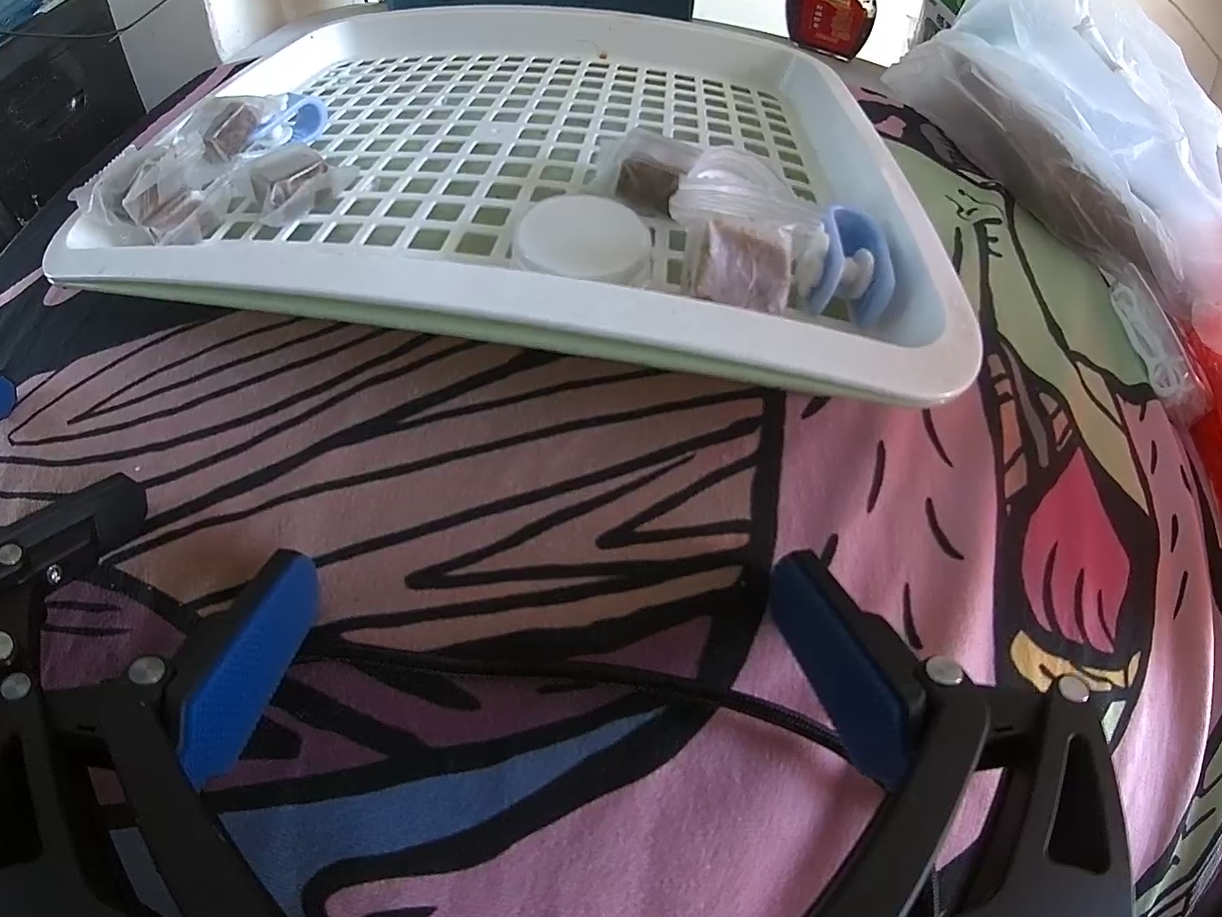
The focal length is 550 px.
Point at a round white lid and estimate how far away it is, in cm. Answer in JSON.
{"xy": [583, 235], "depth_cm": 14.5}
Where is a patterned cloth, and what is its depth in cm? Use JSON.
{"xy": [479, 500], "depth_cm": 12.5}
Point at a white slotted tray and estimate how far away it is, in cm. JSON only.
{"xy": [469, 115], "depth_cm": 22.2}
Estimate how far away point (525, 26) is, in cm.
26.3
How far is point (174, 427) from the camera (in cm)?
13.6
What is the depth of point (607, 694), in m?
0.098
